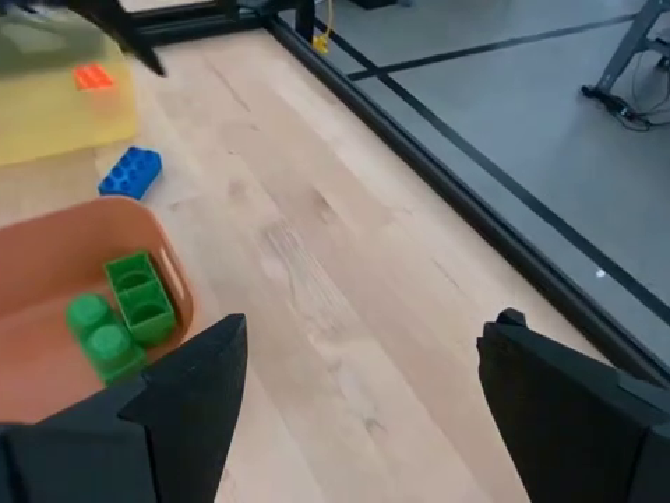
If a banner gradually covered the image from the bottom up, which of the small green block @ (116, 356) or the blue block @ (133, 175) would be hidden first?
Answer: the small green block
Counting pixel rows from the top of the image, which of the blue block @ (133, 175) or the small green block @ (116, 356) has the higher row index?
Answer: the small green block
One statement says the blue block @ (133, 175) is right of the image centre; another says it is left. Which should be rejected, the second or the first?
Answer: the first
